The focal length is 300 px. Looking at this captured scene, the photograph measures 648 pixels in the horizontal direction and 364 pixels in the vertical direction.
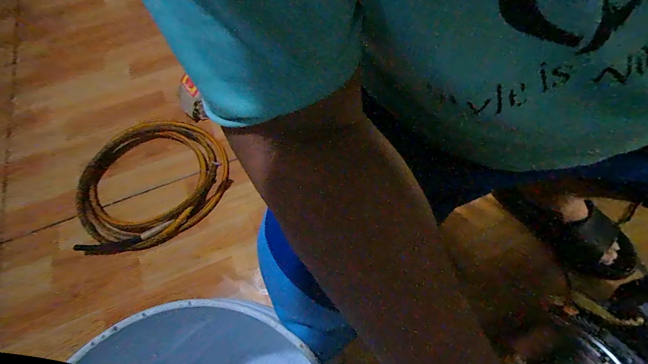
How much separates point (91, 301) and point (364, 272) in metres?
0.596

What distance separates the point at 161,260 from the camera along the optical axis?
62.5 cm

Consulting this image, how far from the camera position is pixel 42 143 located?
0.767m

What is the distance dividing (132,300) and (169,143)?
0.353 meters

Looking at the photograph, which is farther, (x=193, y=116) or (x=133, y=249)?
(x=193, y=116)

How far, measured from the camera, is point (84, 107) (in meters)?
0.785

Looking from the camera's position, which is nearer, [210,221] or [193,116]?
[210,221]

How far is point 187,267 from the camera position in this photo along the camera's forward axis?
0.621 metres

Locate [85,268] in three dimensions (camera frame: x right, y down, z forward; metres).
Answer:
(-0.474, 0.172, 0.605)

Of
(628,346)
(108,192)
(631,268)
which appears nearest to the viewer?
(628,346)

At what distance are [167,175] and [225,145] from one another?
0.167 m

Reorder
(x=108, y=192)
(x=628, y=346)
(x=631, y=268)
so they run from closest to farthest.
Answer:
(x=628, y=346)
(x=631, y=268)
(x=108, y=192)

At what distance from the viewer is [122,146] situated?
715mm

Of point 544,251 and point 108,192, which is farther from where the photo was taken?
point 108,192

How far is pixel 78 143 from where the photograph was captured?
0.788 meters

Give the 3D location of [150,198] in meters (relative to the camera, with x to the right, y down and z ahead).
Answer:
(-0.388, 0.037, 0.682)

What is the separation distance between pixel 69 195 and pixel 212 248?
1.242ft

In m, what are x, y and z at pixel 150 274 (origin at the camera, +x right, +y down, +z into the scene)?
(-0.352, 0.188, 0.616)

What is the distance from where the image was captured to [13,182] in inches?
32.43

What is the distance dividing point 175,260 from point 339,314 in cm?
47.1

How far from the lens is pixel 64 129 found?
76.2 centimetres

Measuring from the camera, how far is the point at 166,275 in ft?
2.021

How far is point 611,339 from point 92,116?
1164 mm
